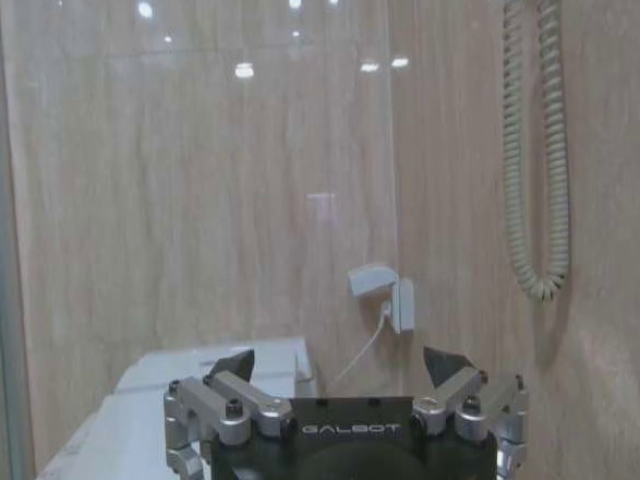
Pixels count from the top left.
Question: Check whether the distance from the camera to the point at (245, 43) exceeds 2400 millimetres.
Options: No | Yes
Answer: No

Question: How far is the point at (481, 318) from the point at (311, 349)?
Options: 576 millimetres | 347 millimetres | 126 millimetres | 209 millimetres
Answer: 576 millimetres

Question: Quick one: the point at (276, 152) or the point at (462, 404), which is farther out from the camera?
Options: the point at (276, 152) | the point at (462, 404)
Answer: the point at (276, 152)

